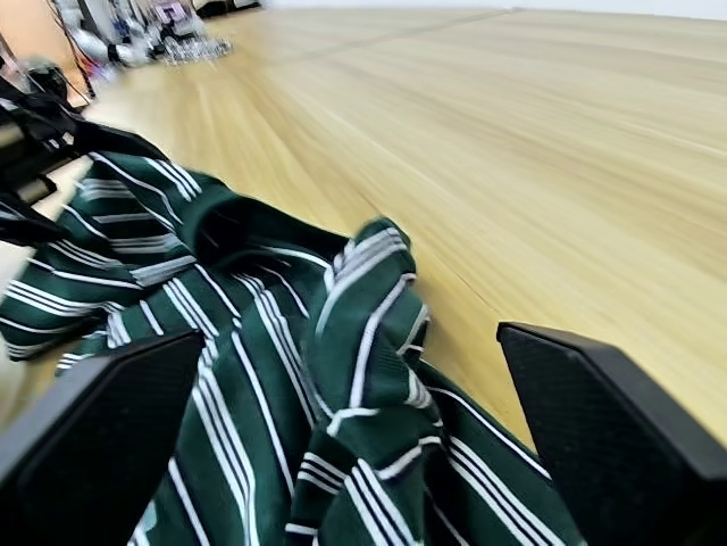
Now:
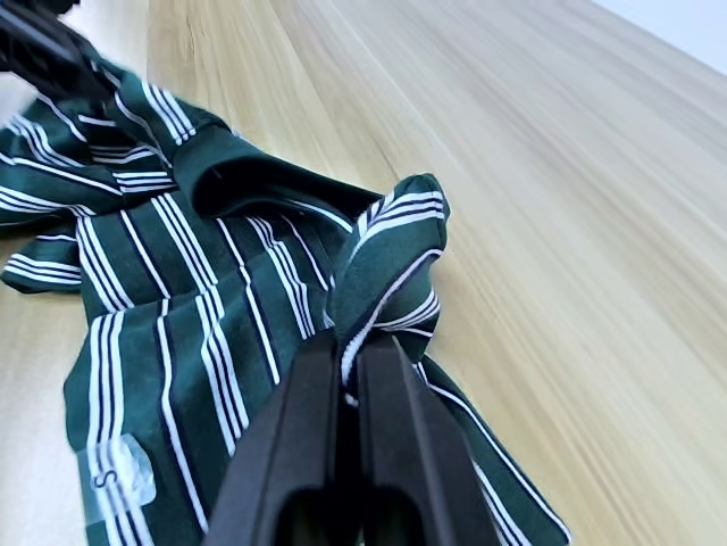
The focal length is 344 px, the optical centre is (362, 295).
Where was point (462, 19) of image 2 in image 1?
[427, 72]
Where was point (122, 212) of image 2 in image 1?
[141, 301]
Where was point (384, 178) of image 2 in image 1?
[367, 216]
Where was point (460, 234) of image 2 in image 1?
[447, 245]
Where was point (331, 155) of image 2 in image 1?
[319, 213]
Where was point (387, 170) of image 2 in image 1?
[370, 209]
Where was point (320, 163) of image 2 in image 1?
[310, 221]
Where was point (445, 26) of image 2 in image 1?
[412, 82]
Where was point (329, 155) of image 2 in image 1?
[318, 213]
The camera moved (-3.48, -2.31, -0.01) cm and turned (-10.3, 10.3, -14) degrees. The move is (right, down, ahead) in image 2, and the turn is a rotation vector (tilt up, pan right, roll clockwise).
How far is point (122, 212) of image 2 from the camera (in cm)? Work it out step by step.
Same point in image 1: (141, 301)
Lens distortion: small
Without the rotation = (141, 301) rotated by (10.3, -10.3, 14) degrees = (47, 163)
Shift in x = 47 - 122 = -75 px
Pixels from centre = 47 - 362 = -315 px
Depth = (focal length * move right - pixels from centre * move ahead) / shift = (344 * (-3.48) - (-315) * (-0.01)) / (-75) = (-1197.12 - 3.15) / (-75) = -1200.27 / (-75) = 16.0 cm
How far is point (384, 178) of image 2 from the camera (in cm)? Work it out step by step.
Same point in image 1: (367, 216)
Lens distortion: small
Without the rotation = (367, 216) rotated by (10.3, -10.3, 14) degrees = (332, 143)
Shift in x = 332 - 384 = -52 px
Pixels from centre = 332 - 362 = -30 px
Depth = (focal length * move right - pixels from centre * move ahead) / shift = (344 * (-3.48) - (-30) * (-0.01)) / (-52) = (-1197.12 - 0.3) / (-52) = -1197.42 / (-52) = 23.0 cm
